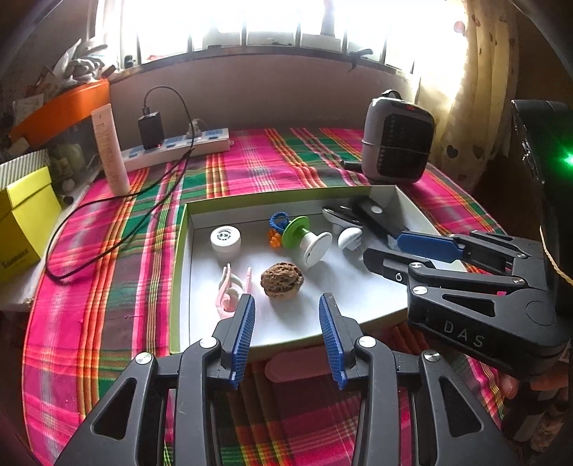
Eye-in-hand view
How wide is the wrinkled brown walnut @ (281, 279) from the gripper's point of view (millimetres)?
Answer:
30
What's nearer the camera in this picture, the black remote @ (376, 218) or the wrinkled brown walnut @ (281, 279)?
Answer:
wrinkled brown walnut
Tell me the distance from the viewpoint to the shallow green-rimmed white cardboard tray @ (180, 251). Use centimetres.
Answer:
16.1
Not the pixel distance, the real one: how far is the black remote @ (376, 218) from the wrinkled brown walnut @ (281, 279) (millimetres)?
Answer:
124
